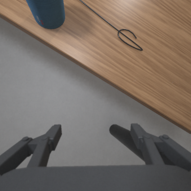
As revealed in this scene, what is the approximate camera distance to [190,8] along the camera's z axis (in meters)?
0.377

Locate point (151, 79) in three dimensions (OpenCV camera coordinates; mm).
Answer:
(156, -44, 335)

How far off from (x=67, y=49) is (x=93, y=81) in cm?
68.8

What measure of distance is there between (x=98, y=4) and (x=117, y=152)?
3.153 feet

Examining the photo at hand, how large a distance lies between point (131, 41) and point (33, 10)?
24.2 cm

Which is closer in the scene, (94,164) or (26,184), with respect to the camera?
(26,184)

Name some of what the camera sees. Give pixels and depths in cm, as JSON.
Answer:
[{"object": "can", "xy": [45, 3], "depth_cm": 22.5}]

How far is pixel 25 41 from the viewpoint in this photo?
0.937 metres

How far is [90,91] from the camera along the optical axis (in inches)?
38.63

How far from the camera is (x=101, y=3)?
0.331 m

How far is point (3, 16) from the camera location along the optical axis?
0.956 feet

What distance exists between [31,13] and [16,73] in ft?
2.428

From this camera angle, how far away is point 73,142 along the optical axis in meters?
0.930

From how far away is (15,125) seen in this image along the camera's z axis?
882mm

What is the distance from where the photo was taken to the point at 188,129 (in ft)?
1.117

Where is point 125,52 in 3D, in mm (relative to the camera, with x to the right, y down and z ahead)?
(83, -118, 330)
